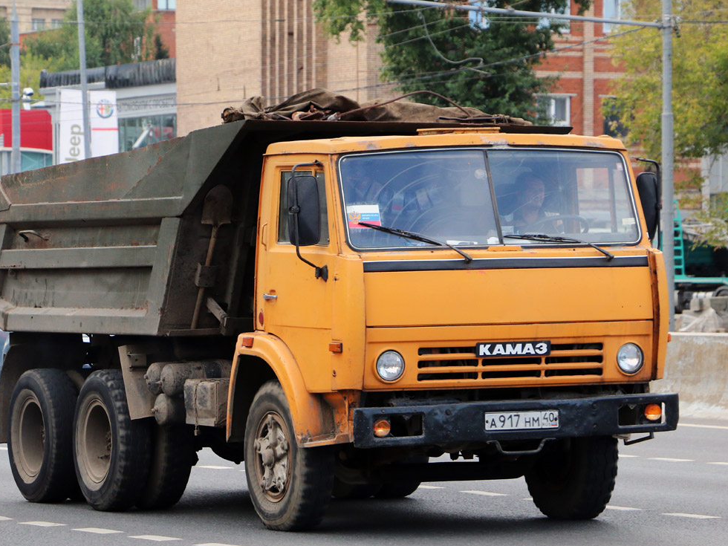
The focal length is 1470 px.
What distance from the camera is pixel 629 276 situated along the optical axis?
838 cm

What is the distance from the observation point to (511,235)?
8.33 metres

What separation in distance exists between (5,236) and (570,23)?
1465 inches

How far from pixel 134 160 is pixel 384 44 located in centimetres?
3049

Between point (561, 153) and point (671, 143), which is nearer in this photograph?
point (561, 153)

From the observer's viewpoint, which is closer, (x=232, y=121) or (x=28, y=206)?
(x=232, y=121)

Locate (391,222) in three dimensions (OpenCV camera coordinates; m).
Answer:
(0.15, -0.28, 8.21)

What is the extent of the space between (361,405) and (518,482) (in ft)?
13.6

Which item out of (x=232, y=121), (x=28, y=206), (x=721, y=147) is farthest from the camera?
(x=721, y=147)

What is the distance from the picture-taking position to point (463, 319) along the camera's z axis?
26.3ft

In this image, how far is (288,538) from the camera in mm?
8474

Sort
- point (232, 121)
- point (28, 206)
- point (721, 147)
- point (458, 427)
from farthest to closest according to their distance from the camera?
point (721, 147) > point (28, 206) > point (232, 121) > point (458, 427)

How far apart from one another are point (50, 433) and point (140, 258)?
174 cm

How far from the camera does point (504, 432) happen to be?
318 inches

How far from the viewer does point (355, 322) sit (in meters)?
7.87

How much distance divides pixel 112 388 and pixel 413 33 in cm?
2925

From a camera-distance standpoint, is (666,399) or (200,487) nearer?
(666,399)

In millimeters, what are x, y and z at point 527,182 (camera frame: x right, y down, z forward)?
(946, -526, 8524)

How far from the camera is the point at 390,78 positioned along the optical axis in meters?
40.2

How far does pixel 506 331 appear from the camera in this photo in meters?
8.10

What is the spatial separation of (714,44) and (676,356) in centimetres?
1592

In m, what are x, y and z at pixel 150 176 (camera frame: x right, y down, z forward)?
(-1.43, -0.65, 9.80)

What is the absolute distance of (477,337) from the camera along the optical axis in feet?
26.4
